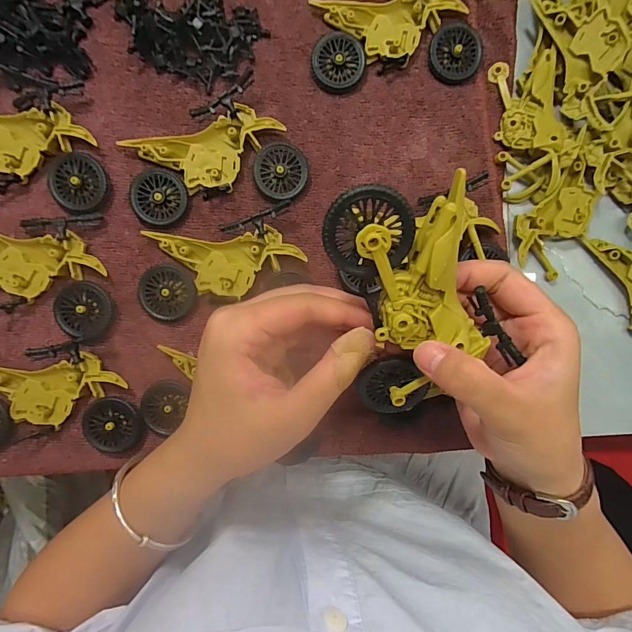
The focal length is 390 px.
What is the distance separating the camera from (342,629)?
0.573ft

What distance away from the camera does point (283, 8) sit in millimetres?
283

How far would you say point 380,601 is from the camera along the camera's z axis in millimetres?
190

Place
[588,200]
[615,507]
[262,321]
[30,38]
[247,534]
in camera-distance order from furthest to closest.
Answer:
1. [615,507]
2. [588,200]
3. [30,38]
4. [247,534]
5. [262,321]

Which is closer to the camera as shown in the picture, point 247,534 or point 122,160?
point 247,534

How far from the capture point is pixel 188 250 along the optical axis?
0.879 feet

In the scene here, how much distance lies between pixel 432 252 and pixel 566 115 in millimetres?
218

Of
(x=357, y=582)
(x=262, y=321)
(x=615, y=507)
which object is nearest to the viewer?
(x=262, y=321)

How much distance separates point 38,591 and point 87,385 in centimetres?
12.2

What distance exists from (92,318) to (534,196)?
12.75 inches

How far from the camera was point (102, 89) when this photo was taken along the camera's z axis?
275 mm

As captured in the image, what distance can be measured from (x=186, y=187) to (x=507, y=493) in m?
0.27

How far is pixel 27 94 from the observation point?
0.27 metres

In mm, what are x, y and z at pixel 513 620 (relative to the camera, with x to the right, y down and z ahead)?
(99, 152, 183)

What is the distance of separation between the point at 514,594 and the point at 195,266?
0.897 ft

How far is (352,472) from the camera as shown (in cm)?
31.6

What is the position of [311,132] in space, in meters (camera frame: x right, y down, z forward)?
(-0.003, -0.127, 0.281)

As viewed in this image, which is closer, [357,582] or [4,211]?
[357,582]

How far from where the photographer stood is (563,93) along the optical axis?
283 millimetres

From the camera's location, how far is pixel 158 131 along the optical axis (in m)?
0.28

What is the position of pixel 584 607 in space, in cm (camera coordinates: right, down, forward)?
(17.2, 18.7, 23.4)

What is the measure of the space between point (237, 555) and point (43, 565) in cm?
12.5

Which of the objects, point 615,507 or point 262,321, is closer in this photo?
point 262,321
